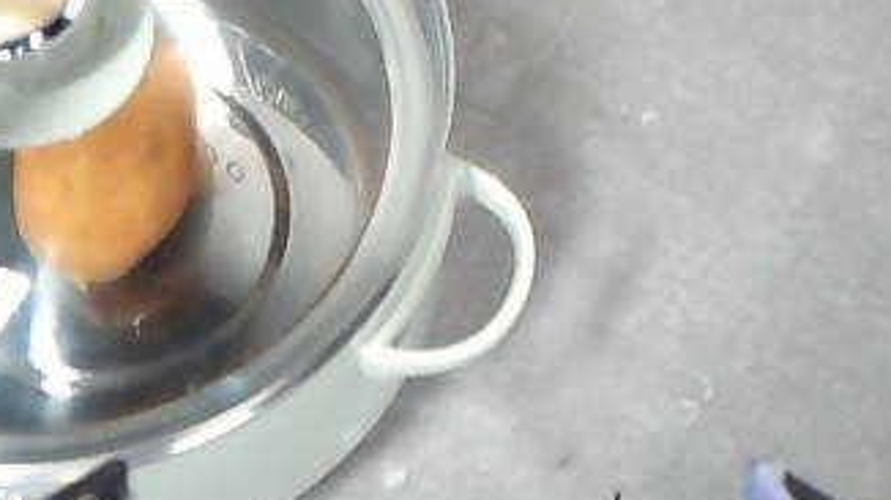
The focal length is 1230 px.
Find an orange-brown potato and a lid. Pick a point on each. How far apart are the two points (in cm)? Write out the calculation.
Orange-brown potato: pixel (99, 195), depth ≈ 39.2 cm
Lid: pixel (36, 127), depth ≈ 32.8 cm
Offset across the image ≈ 1.5 cm
Depth offset = 39.2 − 32.8 = 6.4 cm
Distance = √(offset across the image² + depth offset²) = √(1.5² + 6.4²) = 6.6 cm
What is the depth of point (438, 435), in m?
0.476
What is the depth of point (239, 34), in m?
0.442
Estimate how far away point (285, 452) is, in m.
0.379
